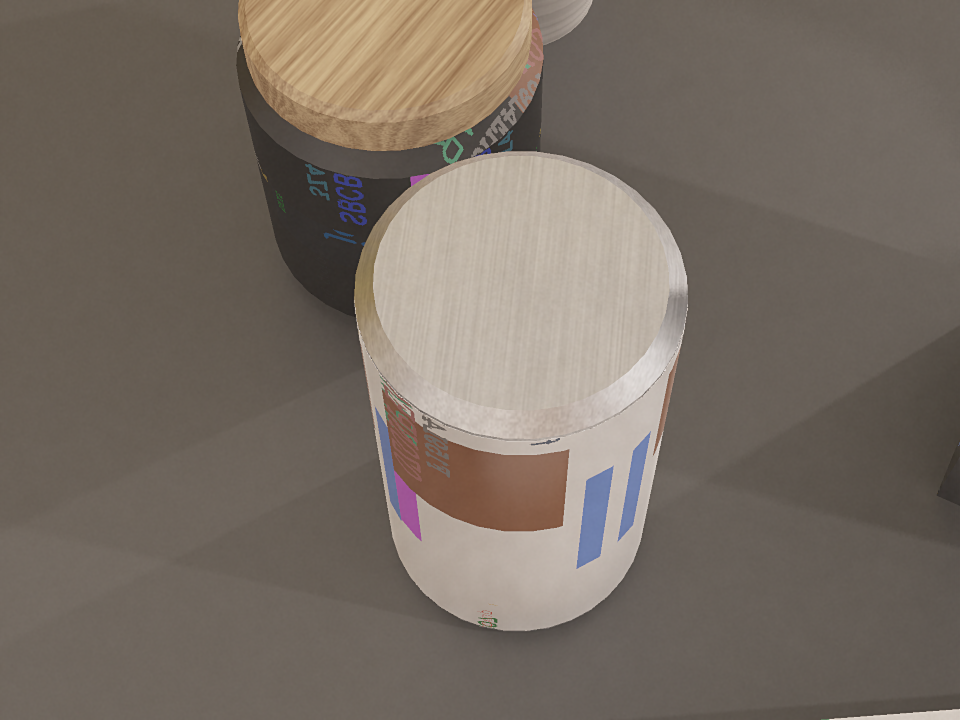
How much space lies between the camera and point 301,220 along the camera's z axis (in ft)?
1.338

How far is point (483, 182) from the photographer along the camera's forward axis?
0.321 metres

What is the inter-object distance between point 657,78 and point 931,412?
13.3 cm

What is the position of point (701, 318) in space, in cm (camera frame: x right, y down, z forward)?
(6.2, -1.2, 44.5)

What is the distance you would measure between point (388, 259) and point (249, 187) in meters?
0.166

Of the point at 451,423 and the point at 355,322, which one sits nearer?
the point at 451,423

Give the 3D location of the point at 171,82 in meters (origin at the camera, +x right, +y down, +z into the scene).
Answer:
(-0.095, -0.085, 0.487)

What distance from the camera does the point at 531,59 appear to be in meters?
0.389

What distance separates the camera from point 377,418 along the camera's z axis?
334 mm

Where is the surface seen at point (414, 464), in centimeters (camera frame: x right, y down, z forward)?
(-1.4, 2.2, 32.9)

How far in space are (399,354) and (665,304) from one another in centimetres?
5.2

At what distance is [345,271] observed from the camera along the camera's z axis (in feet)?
1.374

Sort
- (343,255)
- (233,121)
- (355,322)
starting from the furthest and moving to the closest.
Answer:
1. (233,121)
2. (355,322)
3. (343,255)

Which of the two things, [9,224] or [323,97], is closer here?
[323,97]

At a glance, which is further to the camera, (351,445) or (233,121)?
(233,121)

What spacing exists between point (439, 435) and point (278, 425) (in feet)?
0.438

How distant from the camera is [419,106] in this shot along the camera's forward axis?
36.1 centimetres

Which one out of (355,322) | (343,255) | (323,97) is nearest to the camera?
(323,97)

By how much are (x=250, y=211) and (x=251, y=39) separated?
99 millimetres

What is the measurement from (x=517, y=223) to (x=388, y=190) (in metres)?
0.072

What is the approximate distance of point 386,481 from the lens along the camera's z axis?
14.43 inches

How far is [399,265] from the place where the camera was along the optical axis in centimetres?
31.2

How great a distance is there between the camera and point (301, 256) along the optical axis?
1.401ft
